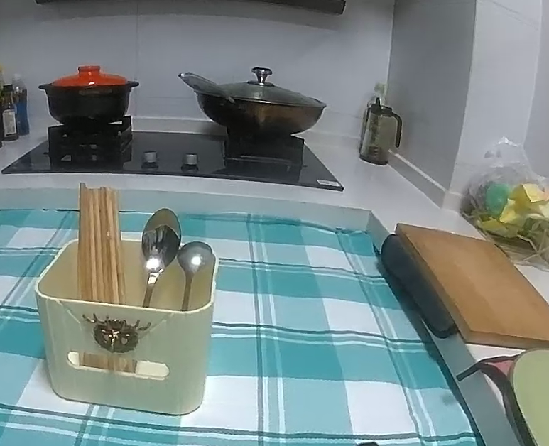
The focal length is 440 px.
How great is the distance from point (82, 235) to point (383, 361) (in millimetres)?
383

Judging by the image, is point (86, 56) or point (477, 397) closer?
point (477, 397)

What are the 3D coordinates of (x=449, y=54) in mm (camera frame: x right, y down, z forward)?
(441, -419, 948)

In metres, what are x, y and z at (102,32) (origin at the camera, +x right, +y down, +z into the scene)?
(-0.474, -0.605, 1.171)

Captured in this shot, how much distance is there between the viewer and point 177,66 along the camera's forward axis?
4.100ft

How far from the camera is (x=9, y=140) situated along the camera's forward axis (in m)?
1.109

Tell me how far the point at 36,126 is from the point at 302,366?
1.192m

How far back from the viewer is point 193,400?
15.16 inches

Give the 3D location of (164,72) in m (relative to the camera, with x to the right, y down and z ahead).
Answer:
(-0.306, -0.469, 1.250)

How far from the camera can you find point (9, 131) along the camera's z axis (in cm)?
110.5

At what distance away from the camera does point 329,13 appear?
1205 mm

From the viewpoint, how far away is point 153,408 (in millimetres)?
375

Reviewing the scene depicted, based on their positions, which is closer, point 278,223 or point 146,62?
point 278,223

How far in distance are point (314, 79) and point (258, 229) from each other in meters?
0.701

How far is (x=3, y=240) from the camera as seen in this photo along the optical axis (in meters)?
0.652

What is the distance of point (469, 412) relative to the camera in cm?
44.8

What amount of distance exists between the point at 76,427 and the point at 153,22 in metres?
1.175

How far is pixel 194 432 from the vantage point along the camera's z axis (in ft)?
1.199

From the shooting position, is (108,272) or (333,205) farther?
(333,205)

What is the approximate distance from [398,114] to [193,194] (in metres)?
0.745

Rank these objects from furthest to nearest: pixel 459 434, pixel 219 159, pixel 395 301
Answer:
pixel 219 159 > pixel 395 301 > pixel 459 434

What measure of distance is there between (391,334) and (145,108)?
3.372ft

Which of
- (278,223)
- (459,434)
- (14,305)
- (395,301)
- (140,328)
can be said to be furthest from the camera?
(278,223)
